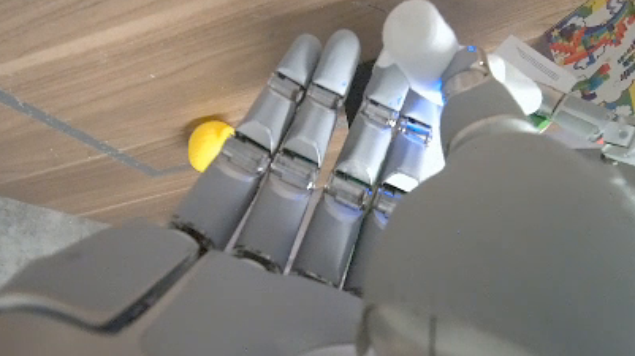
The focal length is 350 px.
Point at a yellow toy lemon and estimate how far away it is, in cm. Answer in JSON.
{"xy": [209, 135], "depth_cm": 43.1}
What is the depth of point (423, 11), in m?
0.11
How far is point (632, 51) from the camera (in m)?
0.34
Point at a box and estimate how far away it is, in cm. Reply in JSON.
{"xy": [612, 41], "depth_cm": 35.1}
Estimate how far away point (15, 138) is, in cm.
41.0
